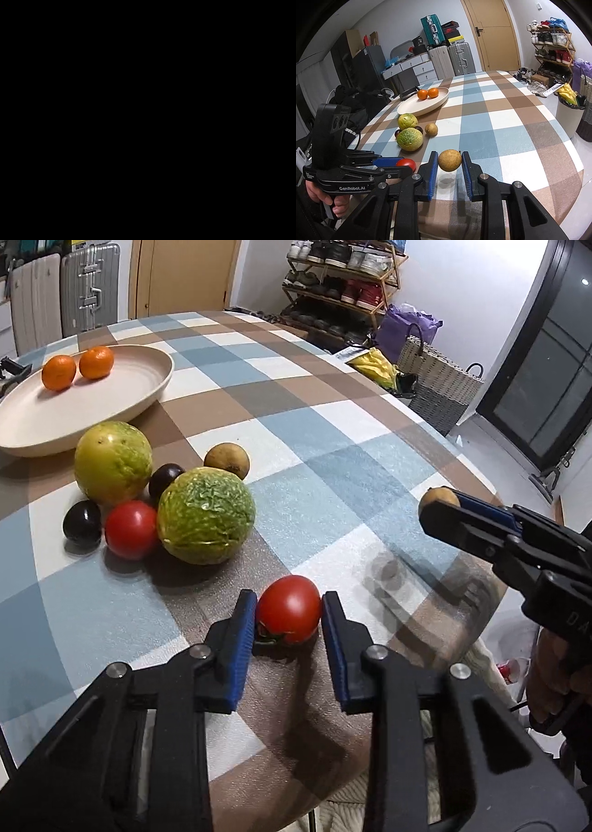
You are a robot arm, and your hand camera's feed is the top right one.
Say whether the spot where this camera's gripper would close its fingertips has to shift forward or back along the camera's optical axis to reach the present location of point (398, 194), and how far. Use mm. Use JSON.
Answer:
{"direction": "back", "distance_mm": 69}

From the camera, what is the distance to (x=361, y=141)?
0.348 metres

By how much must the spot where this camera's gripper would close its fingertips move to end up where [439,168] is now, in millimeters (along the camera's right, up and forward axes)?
(-17, -33, 51)

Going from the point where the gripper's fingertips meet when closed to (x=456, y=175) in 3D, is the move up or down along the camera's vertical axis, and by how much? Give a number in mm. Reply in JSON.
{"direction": "down", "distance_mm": 38}

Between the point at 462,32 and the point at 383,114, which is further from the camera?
the point at 462,32

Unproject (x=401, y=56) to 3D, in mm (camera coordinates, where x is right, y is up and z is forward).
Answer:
(-1073, 1595, 2018)

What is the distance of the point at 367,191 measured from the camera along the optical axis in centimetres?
8.1

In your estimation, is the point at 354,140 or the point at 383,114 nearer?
the point at 354,140

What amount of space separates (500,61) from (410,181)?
9.594ft

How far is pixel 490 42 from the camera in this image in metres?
1.900

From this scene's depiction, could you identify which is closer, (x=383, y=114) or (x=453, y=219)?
(x=453, y=219)

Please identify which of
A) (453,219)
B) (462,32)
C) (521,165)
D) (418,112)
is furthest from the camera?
(462,32)

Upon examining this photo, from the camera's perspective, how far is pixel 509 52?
77.47 inches

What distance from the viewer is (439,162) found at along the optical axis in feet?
0.397

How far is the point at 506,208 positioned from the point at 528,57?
275.4 cm

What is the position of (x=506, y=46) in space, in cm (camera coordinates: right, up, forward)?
(131.8, 190.1, 187.9)

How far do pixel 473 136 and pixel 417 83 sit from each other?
7.723ft

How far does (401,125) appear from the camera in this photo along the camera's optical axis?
264mm

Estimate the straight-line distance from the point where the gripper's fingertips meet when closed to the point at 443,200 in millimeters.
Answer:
67

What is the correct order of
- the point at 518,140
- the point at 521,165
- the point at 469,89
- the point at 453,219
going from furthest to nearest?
the point at 469,89
the point at 518,140
the point at 521,165
the point at 453,219

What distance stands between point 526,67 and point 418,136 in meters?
2.870

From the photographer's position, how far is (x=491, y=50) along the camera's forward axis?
2.022m

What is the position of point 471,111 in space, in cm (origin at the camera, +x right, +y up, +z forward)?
(6.0, 4.4, 30.1)

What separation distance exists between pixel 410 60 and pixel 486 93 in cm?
197.3

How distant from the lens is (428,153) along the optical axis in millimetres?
219

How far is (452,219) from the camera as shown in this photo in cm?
10.8

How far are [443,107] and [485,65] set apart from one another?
8.257 feet
